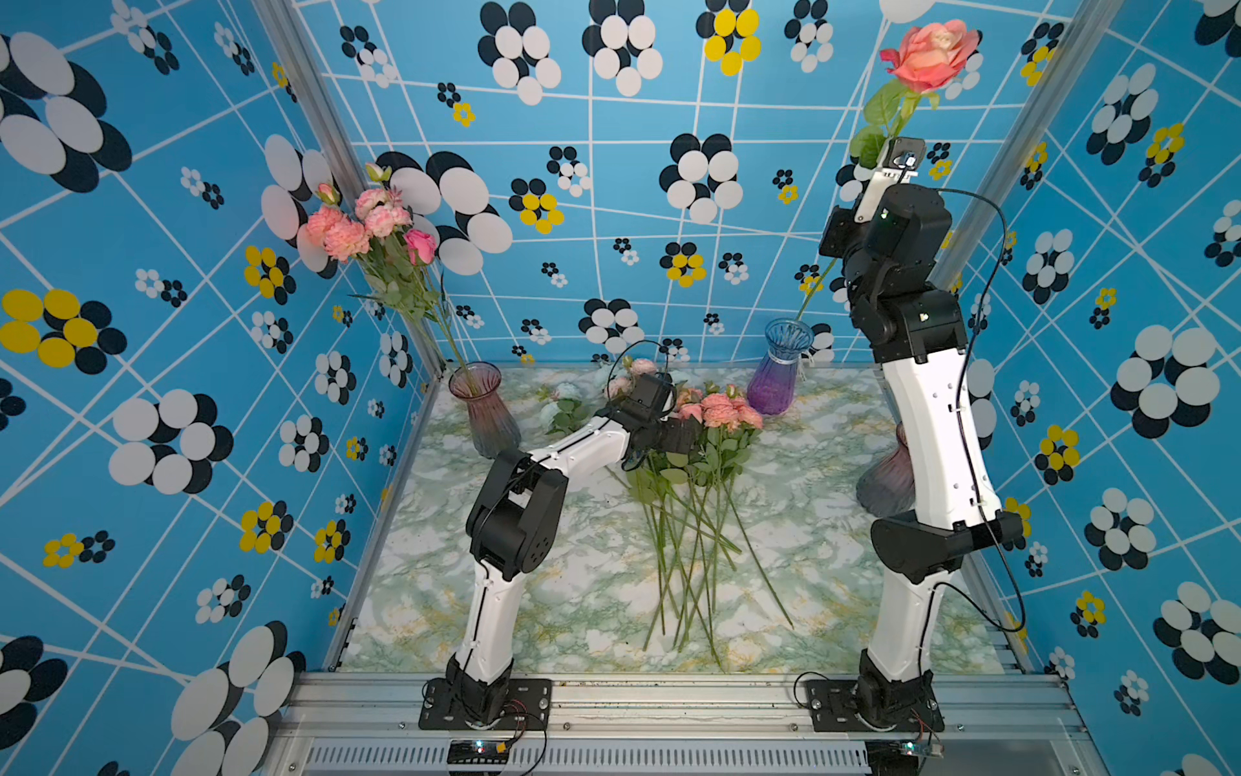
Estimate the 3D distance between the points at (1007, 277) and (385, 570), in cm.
128.2
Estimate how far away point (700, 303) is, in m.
1.127
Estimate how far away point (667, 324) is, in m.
1.186
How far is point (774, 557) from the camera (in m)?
0.914
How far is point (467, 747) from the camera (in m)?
0.734
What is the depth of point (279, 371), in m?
0.732
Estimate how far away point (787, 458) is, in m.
1.054
